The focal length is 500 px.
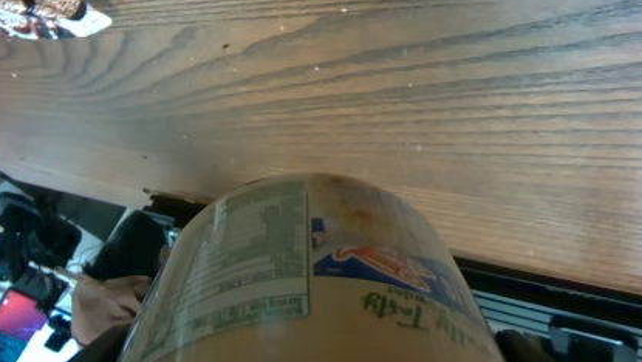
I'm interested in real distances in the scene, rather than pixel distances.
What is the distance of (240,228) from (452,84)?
124 mm

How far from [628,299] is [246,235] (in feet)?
0.871

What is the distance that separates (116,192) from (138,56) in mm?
331

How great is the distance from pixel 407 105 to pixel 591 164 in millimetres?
76

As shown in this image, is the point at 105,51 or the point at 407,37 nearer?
the point at 407,37

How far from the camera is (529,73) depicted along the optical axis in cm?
16.7

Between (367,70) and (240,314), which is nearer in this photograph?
(240,314)

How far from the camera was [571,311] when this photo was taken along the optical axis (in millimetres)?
286

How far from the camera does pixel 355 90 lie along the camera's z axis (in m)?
0.217

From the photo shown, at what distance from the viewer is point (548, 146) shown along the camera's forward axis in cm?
19.6

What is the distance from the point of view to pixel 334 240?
84mm

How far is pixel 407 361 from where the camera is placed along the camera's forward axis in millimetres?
65

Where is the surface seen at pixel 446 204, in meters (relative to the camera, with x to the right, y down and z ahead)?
(0.068, 0.013, 0.271)

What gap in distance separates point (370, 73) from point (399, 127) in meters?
0.035

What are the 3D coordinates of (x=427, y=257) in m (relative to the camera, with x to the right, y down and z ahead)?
(0.019, 0.013, 0.088)

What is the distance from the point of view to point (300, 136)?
274 millimetres

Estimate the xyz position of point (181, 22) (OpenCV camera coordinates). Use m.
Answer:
(-0.063, -0.072, 0.226)

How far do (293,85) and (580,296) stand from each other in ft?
0.676

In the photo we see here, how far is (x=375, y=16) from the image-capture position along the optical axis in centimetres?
17.4

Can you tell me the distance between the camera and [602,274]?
0.267 m

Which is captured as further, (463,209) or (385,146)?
(463,209)

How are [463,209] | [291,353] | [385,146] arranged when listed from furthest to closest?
1. [463,209]
2. [385,146]
3. [291,353]

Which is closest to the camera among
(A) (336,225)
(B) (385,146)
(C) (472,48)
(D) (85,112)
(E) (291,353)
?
(E) (291,353)
